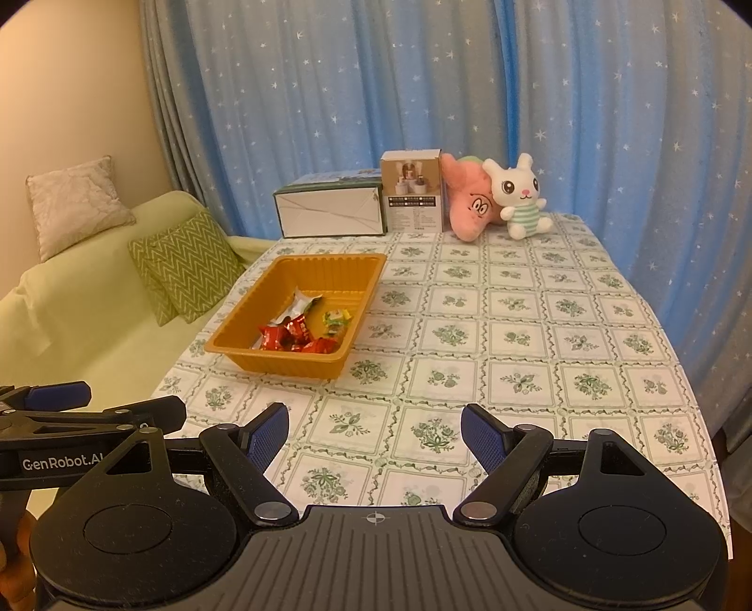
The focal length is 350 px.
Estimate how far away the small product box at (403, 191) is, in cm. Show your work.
Real size ≈ 13.6 cm
Opposite edges: (382, 193), (442, 190)
Apparent size = √((442 − 382)² + (193 − 190)²) = 60 px
Depth = focal length × real size ÷ apparent size = 350 × 13.6 ÷ 60 = 79.3 cm
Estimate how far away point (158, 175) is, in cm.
142.7
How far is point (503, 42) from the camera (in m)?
0.62
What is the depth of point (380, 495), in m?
0.33
